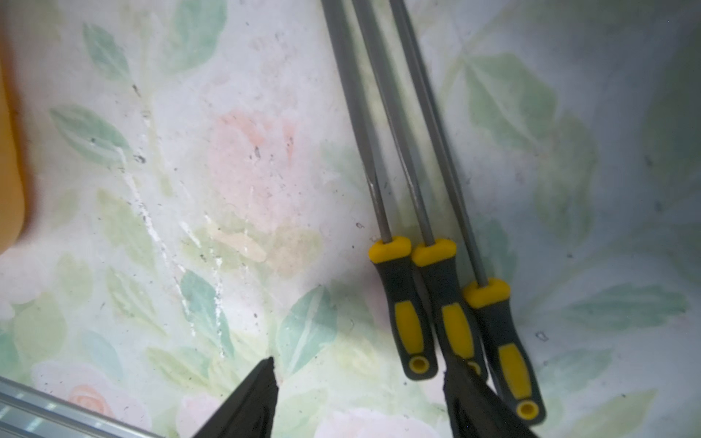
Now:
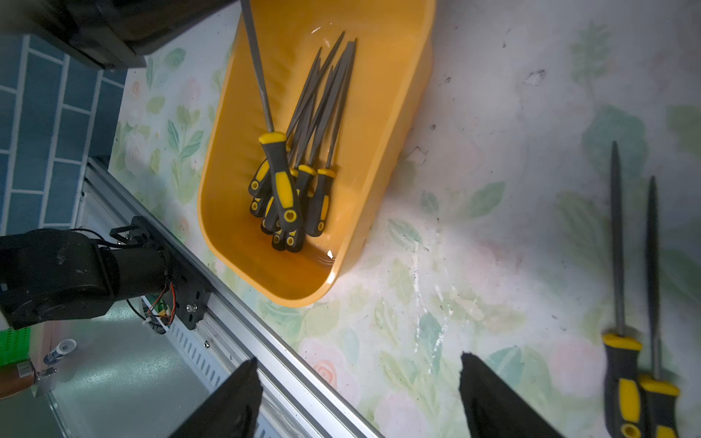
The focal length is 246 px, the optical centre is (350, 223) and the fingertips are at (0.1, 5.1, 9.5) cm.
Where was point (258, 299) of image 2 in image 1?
out of view
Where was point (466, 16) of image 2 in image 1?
out of view
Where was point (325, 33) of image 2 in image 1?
out of view
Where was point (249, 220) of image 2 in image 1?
out of view
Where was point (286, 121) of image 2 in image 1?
out of view
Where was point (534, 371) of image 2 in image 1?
[350, 312]
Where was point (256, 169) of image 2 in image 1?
out of view
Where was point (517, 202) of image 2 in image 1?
[255, 16]
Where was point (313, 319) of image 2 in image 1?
[29, 333]
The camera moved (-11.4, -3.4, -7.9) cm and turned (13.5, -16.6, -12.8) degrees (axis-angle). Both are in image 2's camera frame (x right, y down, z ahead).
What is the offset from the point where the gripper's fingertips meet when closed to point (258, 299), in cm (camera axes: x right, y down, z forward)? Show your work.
Match in image 1: out of view, so can't triangulate
Depth ≈ 29.0 cm
Right of the camera ≈ -10.9 cm
Down from the camera ≈ 8.3 cm
From the fingertips = (right, down, depth) - fingertips = (-10.9, 8.3, 29.0) - (0.1, 5.1, 9.5) = (-11.0, 3.2, 19.5) cm
Between the fingers? no
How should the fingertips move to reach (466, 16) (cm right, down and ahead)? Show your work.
Match in image 1: out of view, so can't triangulate
Depth ≈ 19.3 cm
Right of the camera ≈ 9.0 cm
Down from the camera ≈ -15.2 cm
From the fingertips = (right, down, depth) - fingertips = (9.0, -15.2, 19.3) - (0.1, 5.1, 9.5) = (8.9, -20.3, 9.8) cm
Between the fingers? no
